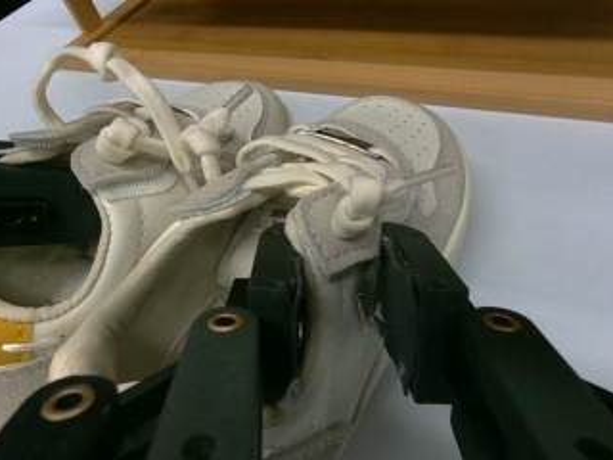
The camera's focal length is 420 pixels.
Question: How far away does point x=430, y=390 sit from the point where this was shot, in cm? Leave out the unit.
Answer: 7.7

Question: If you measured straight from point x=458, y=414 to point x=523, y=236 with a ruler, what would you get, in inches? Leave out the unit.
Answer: 4.1

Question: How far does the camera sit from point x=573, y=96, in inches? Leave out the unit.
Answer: 7.5

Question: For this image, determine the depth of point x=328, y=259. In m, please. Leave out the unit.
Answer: 0.085

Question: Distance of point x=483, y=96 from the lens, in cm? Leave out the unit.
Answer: 20.2

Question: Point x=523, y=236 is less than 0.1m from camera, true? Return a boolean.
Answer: false

